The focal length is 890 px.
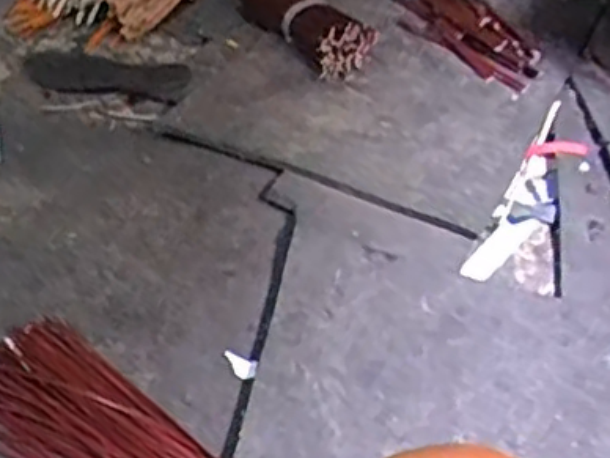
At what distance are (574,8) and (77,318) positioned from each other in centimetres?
97.6

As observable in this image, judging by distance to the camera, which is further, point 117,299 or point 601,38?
point 601,38

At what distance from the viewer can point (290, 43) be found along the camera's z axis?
133.7 centimetres

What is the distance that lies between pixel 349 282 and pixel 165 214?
0.241 m

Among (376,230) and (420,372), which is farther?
(376,230)

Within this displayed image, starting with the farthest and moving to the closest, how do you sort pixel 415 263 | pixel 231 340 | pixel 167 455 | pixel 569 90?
pixel 569 90
pixel 415 263
pixel 231 340
pixel 167 455

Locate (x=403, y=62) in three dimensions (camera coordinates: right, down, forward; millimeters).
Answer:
(143, -245, 1359)

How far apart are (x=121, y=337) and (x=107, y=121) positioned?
415 mm

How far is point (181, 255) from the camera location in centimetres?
102.9

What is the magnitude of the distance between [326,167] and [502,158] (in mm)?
241

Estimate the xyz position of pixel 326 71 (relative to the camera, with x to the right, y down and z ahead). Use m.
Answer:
(0.028, -0.224, 1.305)

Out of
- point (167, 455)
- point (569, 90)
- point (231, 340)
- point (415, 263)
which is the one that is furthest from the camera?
point (569, 90)

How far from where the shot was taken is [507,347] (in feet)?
3.234

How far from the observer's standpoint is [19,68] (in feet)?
4.310

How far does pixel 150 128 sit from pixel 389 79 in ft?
1.161

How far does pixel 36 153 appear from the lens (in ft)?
3.769

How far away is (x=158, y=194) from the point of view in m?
1.095

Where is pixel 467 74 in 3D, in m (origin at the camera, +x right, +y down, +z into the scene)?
(0.233, -0.221, 1.338)

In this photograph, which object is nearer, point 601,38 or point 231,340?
point 231,340

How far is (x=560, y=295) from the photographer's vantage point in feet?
3.435

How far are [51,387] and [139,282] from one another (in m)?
0.174

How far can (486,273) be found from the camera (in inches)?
41.67

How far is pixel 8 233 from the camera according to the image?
102.1 centimetres
